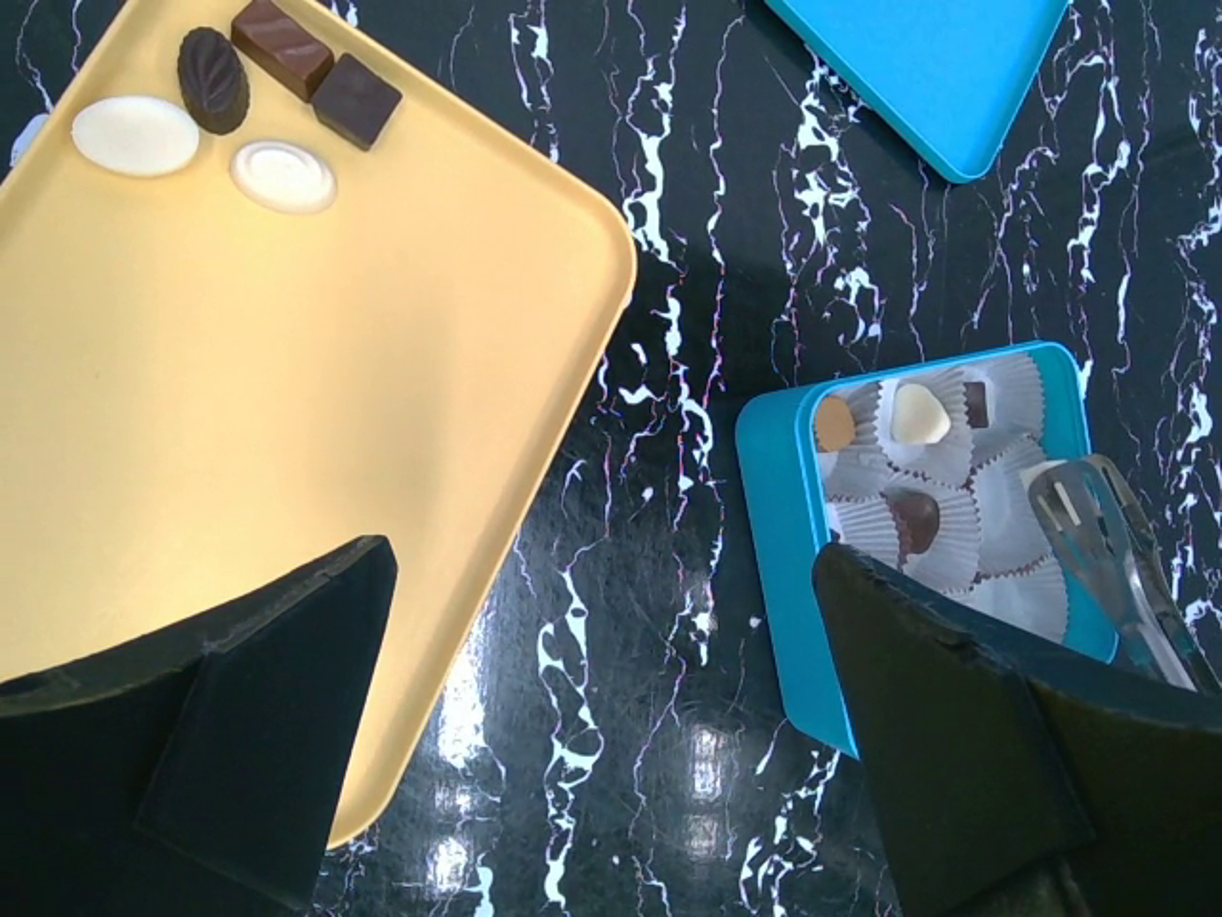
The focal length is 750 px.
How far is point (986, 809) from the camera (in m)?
0.085
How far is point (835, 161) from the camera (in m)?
0.409
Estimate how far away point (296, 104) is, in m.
0.302
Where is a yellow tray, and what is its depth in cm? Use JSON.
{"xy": [243, 386], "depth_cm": 29.3}
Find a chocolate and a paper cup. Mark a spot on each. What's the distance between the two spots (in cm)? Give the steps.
Chocolate: pixel (354, 100), depth ≈ 29.6 cm
Paper cup: pixel (1012, 535), depth ≈ 41.6 cm
Difference in the image plane ≈ 37.8 cm
Depth difference = 41.6 − 29.6 = 12.0 cm
Total distance = √(difference in the image plane² + depth difference²) = √(37.8² + 12.0²) = 39.7 cm
